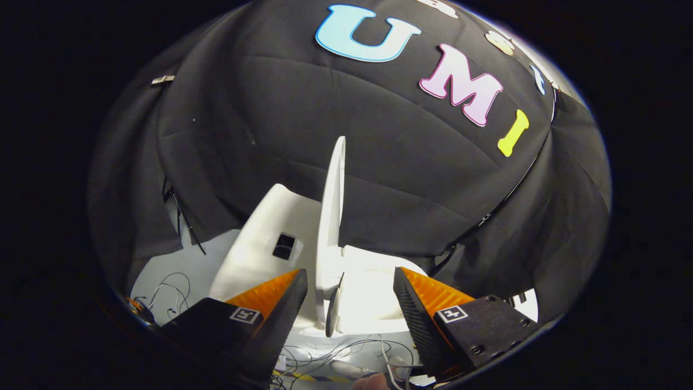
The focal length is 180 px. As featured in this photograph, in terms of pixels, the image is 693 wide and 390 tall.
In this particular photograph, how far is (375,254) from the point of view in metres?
0.628

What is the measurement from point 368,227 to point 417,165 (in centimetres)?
42.0

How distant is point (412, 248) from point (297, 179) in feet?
2.794

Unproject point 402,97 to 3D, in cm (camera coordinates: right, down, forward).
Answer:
(17.9, -37.0, 49.4)

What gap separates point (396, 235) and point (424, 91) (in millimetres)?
809

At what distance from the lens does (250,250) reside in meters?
0.280

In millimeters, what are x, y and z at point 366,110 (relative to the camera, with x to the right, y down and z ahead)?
(62, -313, 520)

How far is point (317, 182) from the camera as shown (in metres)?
0.681

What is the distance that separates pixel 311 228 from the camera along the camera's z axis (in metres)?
0.399

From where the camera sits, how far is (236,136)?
515mm

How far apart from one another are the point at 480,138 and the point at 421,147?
0.303 meters

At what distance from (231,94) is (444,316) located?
709 mm

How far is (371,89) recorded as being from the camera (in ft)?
1.552

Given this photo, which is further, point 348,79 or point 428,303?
point 348,79

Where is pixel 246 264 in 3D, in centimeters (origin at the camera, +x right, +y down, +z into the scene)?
(-17.2, 13.2, 25.2)

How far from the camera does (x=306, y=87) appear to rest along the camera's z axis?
1.474 feet

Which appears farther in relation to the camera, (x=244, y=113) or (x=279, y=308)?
(x=244, y=113)

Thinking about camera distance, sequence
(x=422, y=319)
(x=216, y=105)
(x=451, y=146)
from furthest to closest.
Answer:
(x=451, y=146) → (x=216, y=105) → (x=422, y=319)

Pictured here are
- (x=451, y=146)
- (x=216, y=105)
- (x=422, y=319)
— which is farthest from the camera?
(x=451, y=146)

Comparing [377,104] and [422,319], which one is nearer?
[422,319]

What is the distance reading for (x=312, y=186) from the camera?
2.266ft

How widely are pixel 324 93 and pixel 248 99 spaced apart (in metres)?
0.247

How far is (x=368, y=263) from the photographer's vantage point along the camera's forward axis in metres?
0.581
